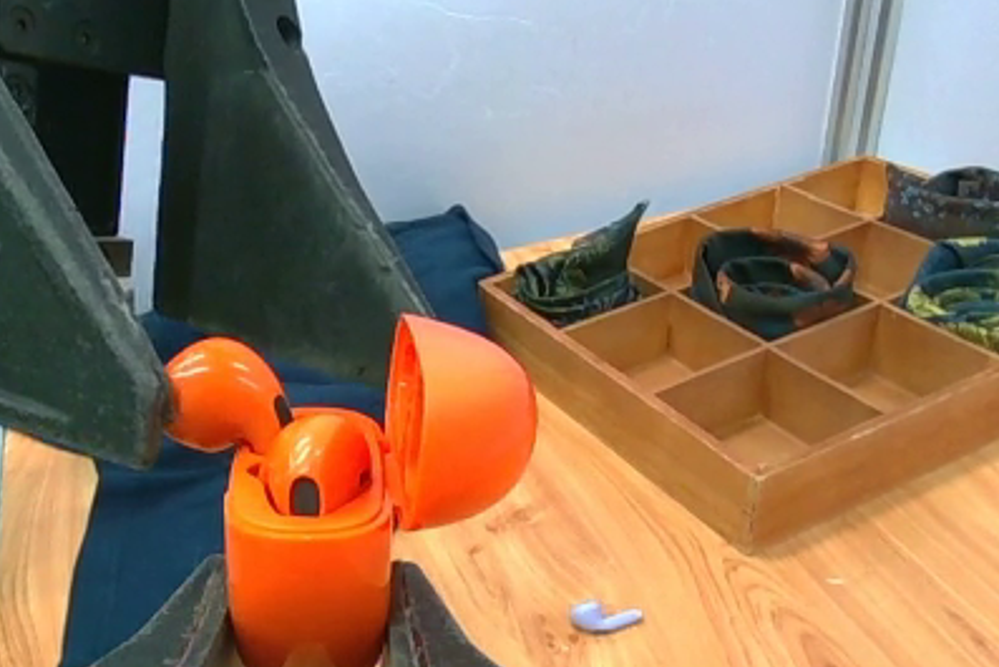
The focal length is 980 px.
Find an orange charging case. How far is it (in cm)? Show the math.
Pixel: (310, 577)
Edges: (237, 648), (478, 335)
Size in the image = √((478 − 237)² + (648 − 335)²) = 395 px
True size ≈ 4.8 cm
Distance from the camera = focal length × true size ÷ size in the image = 980 × 4.8 ÷ 395 = 11.9 cm
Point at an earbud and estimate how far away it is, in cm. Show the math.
Pixel: (318, 461)
Edges: (265, 464), (371, 464)
Size in the image = 371 − 265 = 106 px
True size ≈ 1.3 cm
Distance from the camera = focal length × true size ÷ size in the image = 980 × 1.3 ÷ 106 = 12.0 cm
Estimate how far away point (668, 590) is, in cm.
47.3
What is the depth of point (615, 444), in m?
0.563
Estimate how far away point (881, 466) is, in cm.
49.5
